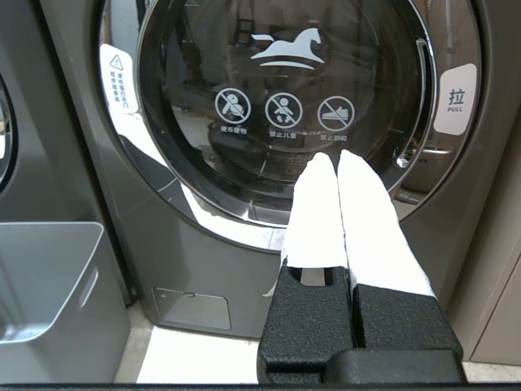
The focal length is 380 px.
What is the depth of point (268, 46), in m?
0.51
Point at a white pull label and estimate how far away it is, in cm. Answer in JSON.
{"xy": [459, 77], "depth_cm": 49.9}
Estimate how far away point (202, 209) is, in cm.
64.1
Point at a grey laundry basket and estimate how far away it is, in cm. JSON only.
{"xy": [30, 323], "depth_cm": 86.2}
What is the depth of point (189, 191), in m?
0.62
